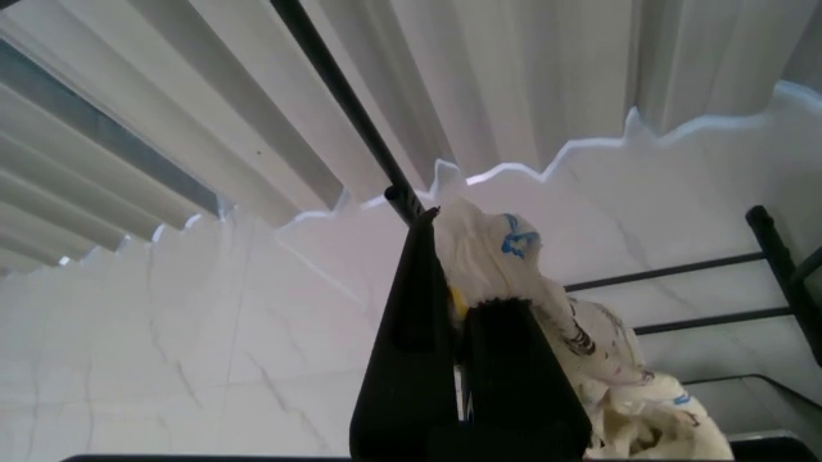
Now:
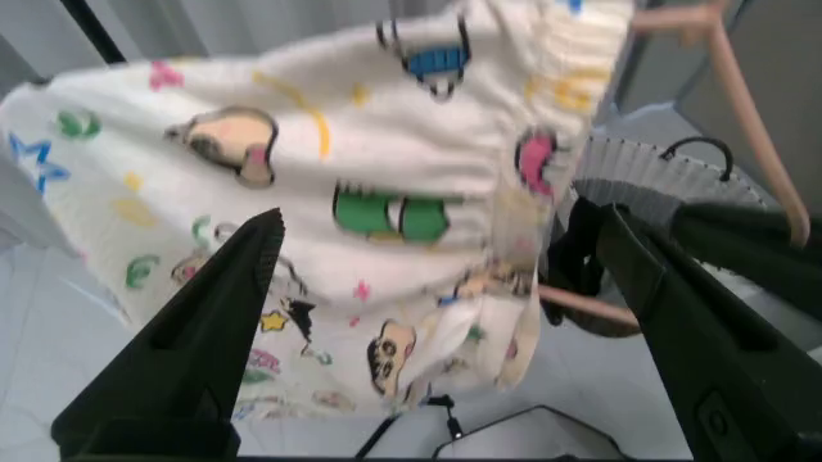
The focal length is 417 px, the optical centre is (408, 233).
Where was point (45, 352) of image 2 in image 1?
[257, 304]
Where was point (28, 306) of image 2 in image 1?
[244, 260]
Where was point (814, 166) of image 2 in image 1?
out of view
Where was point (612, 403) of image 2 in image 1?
out of view
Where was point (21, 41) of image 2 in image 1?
[235, 31]
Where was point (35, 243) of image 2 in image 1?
[247, 208]
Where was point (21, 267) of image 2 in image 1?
[237, 224]
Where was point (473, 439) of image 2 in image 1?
out of view
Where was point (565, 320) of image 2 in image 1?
out of view
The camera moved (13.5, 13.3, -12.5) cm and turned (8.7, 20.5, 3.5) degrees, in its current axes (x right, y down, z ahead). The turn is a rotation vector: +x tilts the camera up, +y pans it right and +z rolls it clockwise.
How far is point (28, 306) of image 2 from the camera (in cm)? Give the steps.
Match in image 1: (244, 260)
Lens distortion: small
Corrected for the turn = (244, 260) rotated by (-8.7, -20.5, -3.5) degrees = (29, 359)
Shift in y = 359 - 306 = 53 px
Pixels from centre = 359 - 233 = 126 px
Depth = (focal length * move down - pixels from centre * move ahead) / shift = (417 * 13.3 - 126 * (-12.5)) / 53 = (5546.1 - (-1575)) / 53 = 7121.1 / 53 = 134.4 cm
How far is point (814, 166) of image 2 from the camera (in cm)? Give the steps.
Match in image 1: out of view, so can't triangulate
Estimated depth: about 130.2 cm
